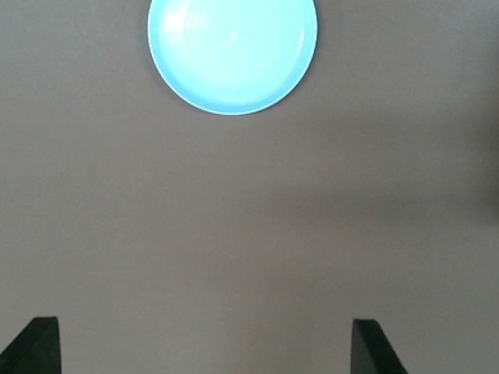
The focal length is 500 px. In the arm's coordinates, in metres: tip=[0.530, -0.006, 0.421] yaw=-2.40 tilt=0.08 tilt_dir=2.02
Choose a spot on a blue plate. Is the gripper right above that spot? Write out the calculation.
Blue plate: pixel (234, 19)
Spot straight below the gripper: (236, 153)
Error right in the picture ~ 0.001 m
Error up in the picture ~ 0.152 m
Picture right, in the arm's axes = (cos(yaw), sin(yaw)) = (cos(-2.40), sin(-2.40)) = (-0.737, -0.675)
Picture up, in the arm's axes = (-sin(yaw), cos(yaw)) = (0.675, -0.737)
Move = error right * picture right + error up * picture up = 0.001 * (-0.737, -0.675) + 0.152 * (0.675, -0.737) = (0.102, -0.113) m
New position = tip + move = (0.530, -0.006) + (0.102, -0.113) = (0.632, -0.119) m
Distance to move = sqrt(0.102**2 + (-0.113)**2) = 0.152 m
Lined up (within 0.02 m)? 0.152 >= 0.02, so no
